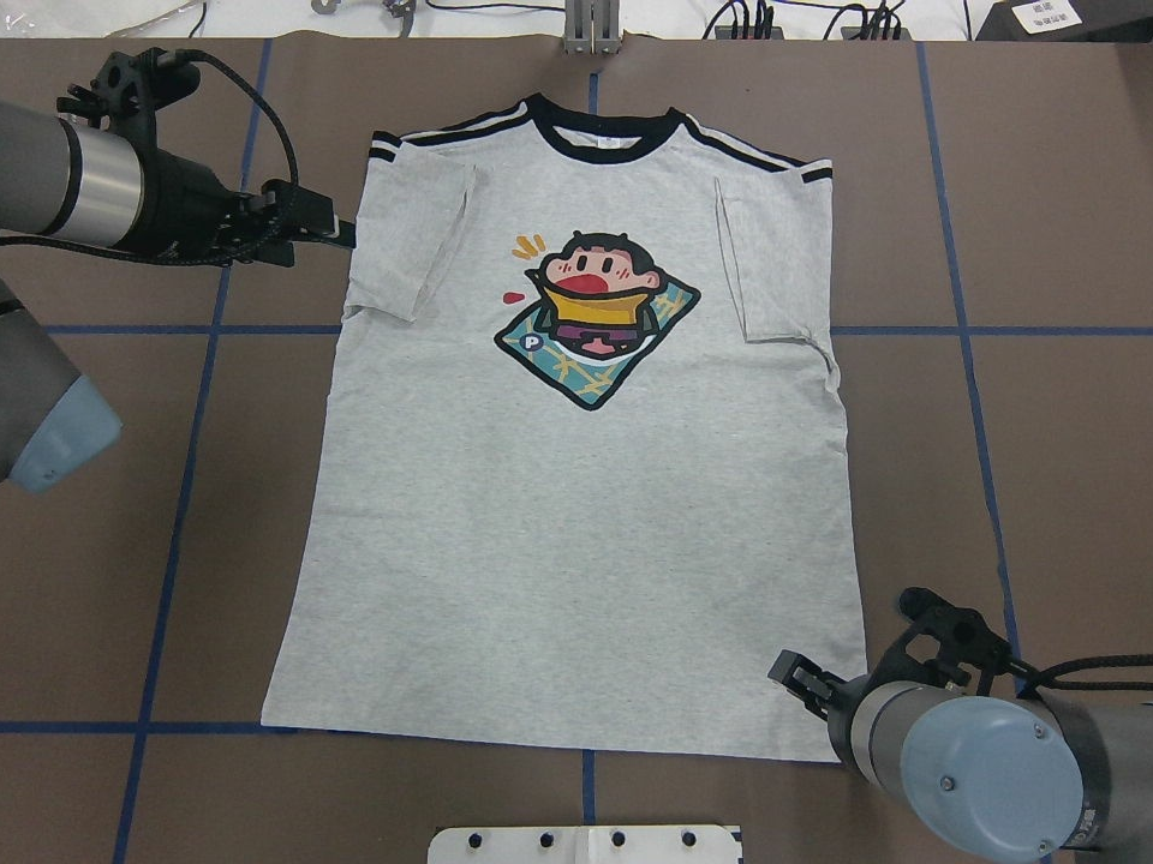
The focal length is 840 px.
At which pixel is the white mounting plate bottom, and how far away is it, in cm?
(453, 844), 71.1 cm
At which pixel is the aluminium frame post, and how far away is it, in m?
(592, 27), 0.992 m
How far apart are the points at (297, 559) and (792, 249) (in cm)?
61.0
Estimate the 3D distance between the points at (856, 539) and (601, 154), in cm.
51.9
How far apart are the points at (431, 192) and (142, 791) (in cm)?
65.7
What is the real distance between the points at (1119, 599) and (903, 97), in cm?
62.1
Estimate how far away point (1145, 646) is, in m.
0.788
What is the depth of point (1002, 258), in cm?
93.6
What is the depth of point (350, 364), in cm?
87.6
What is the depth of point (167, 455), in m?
0.847
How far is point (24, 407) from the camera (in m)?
0.535
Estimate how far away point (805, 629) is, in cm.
78.9
